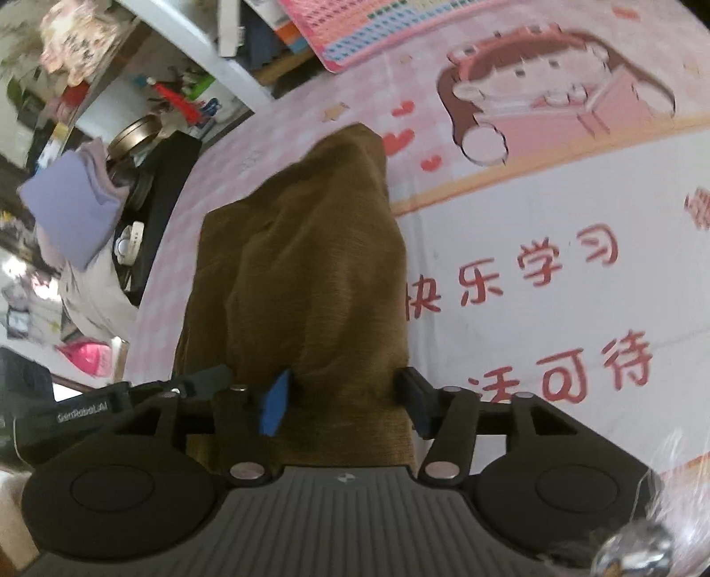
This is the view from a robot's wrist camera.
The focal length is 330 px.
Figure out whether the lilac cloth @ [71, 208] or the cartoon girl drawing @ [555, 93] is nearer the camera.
The cartoon girl drawing.
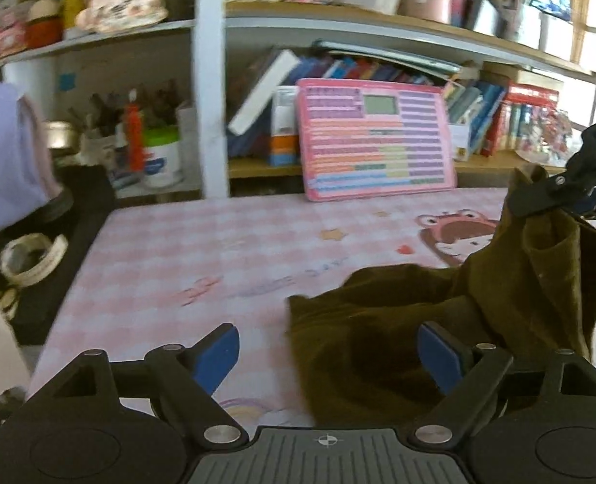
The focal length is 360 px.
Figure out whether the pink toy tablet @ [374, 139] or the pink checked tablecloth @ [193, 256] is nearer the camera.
The pink checked tablecloth.
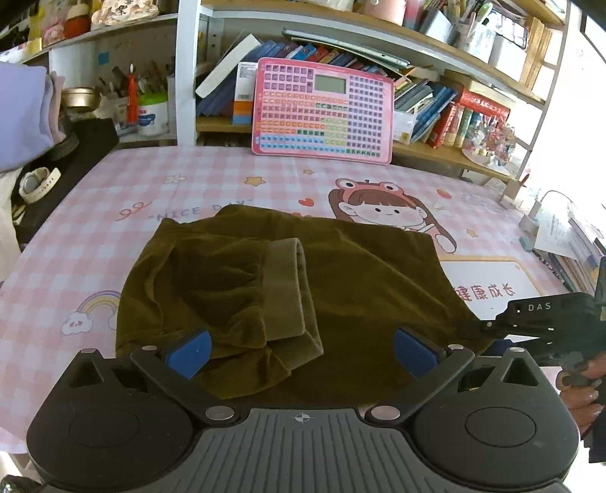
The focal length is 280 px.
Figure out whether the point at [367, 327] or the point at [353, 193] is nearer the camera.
The point at [367, 327].
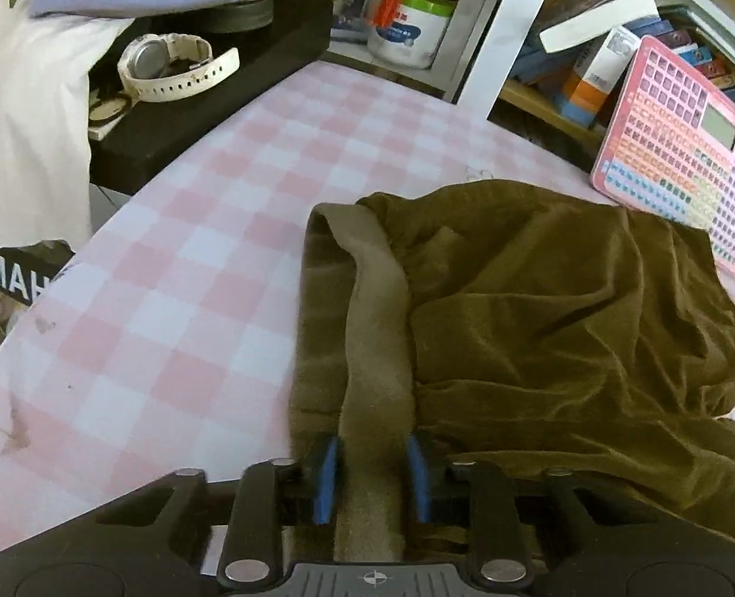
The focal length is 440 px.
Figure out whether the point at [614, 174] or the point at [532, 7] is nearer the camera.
The point at [532, 7].
